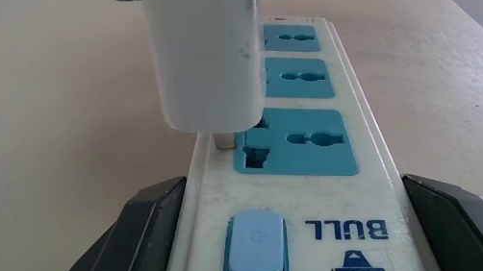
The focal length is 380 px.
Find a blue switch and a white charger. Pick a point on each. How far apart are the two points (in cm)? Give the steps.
Blue switch: pixel (255, 249), depth ~ 7.6 cm
White charger: pixel (203, 31), depth ~ 6.9 cm
Gap in the image plane ~ 4.3 cm
Depth gap = 7.6 - 6.9 = 0.7 cm
Distance = sqrt(gap in the image plane**2 + depth gap**2) = sqrt(4.3**2 + 0.7**2) = 4.4 cm
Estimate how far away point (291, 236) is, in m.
0.083
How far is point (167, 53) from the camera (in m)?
0.072
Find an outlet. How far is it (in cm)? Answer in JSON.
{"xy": [298, 140], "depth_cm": 11.5}
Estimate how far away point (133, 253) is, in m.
0.067
